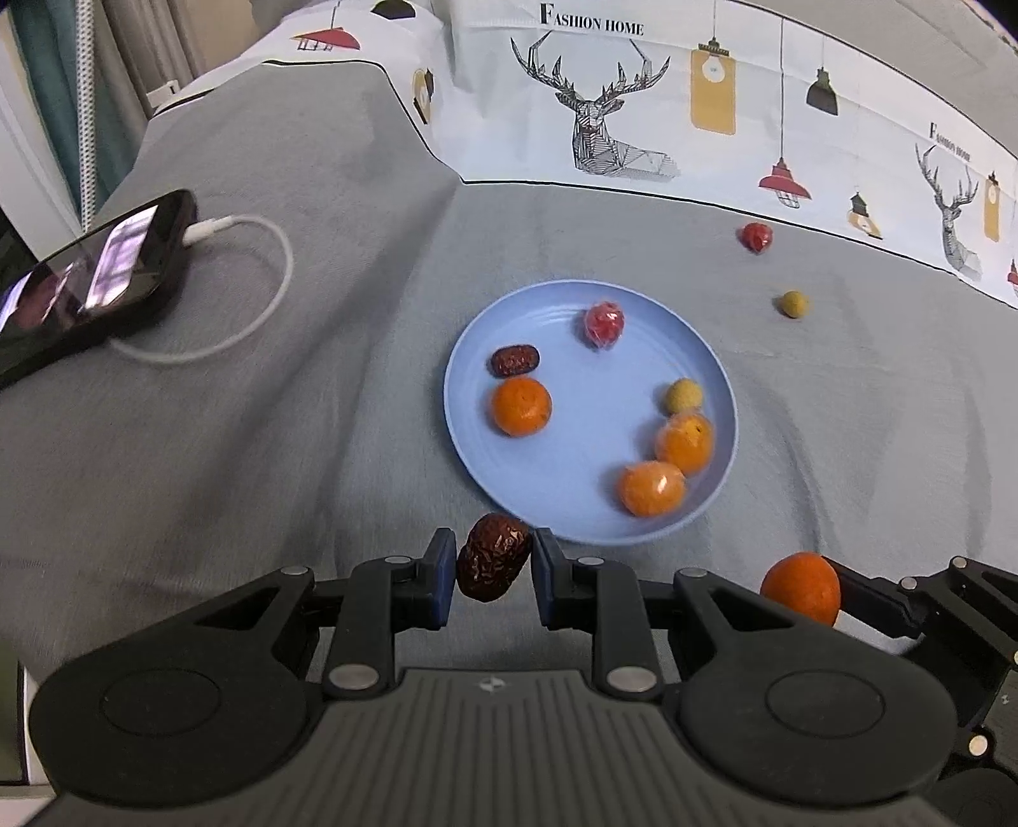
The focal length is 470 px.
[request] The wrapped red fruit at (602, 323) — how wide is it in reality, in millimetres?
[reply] 29
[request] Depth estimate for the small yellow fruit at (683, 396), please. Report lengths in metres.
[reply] 0.306
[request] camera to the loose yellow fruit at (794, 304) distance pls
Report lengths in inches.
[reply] 14.6
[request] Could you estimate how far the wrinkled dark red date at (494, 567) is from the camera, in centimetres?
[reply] 13.4
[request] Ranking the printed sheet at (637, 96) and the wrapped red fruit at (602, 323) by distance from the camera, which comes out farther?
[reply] printed sheet
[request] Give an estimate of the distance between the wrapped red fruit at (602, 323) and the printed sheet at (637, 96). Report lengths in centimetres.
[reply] 35.4
